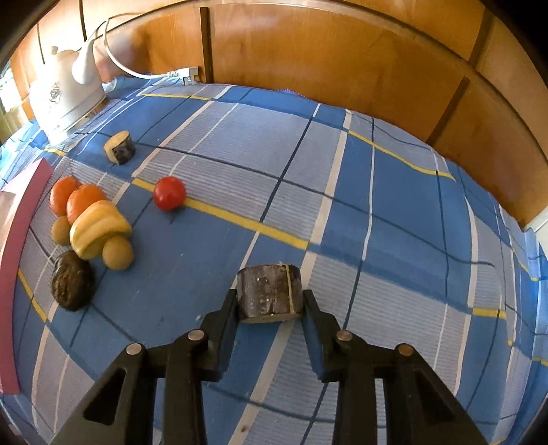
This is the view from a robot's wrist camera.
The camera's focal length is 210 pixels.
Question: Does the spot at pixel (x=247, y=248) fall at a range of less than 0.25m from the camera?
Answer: Yes.

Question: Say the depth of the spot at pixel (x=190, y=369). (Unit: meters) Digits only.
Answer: 0.057

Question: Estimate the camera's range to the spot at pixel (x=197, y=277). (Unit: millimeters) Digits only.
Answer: 128

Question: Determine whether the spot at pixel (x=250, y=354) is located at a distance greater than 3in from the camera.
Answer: Yes.

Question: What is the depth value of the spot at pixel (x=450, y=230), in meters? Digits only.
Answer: 0.158

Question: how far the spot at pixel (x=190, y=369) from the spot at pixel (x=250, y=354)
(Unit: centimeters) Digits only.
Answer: 5.9

